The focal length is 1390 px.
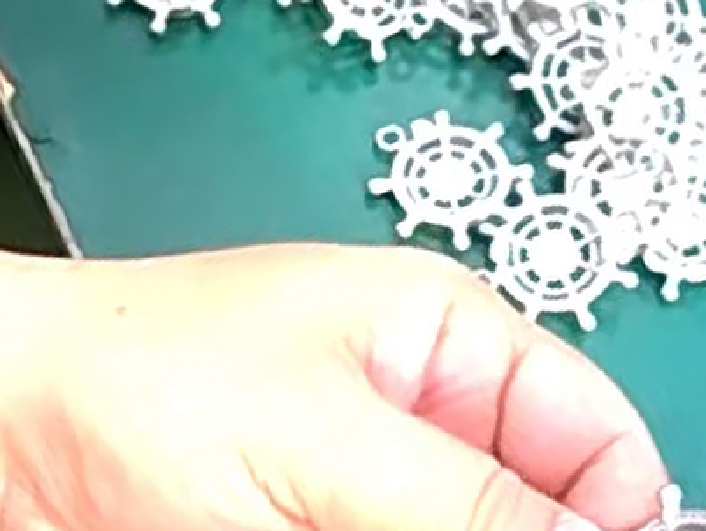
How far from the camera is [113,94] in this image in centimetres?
31.5

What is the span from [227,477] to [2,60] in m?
0.155

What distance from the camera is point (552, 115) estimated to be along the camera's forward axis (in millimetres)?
314

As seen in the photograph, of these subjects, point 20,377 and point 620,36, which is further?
point 620,36

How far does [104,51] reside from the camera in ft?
1.042

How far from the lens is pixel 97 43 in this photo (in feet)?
1.043

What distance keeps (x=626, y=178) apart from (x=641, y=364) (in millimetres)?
41

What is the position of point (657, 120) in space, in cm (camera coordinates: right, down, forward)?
(6.7, -3.2, 31.3)

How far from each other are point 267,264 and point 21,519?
2.26 inches

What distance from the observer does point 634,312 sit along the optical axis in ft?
0.994

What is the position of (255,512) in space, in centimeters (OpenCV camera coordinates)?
(-1.4, 3.6, 20.0)

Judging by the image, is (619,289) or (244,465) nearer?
(244,465)

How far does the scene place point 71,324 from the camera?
0.212 metres

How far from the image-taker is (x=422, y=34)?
0.322m

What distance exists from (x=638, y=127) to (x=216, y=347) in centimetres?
14.3

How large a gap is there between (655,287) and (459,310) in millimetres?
92

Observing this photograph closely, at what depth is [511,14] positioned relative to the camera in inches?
12.51

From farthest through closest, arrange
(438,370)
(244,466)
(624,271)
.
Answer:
(624,271) > (438,370) > (244,466)

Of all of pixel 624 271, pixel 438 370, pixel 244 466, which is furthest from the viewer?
pixel 624 271

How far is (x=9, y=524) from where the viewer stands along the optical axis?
0.733 ft

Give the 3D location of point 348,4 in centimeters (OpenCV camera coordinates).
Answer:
(-0.1, -5.9, 31.8)

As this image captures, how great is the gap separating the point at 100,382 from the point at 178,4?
141 mm
